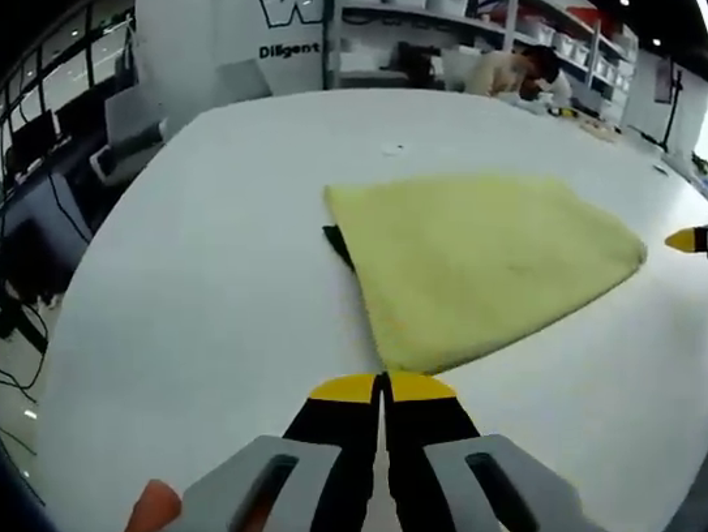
The real-world distance between the point at <266, 365> and the point at <537, 154> is approximately 22.3 inches.
From the lens, the point at <468, 183> is about 12.2 inches away.
The estimated depth of the point at <317, 151> from the camera is 15.5 inches.
Taking depth into account, the point at <317, 151> and the point at <590, 342> are 16.3 inches apart.
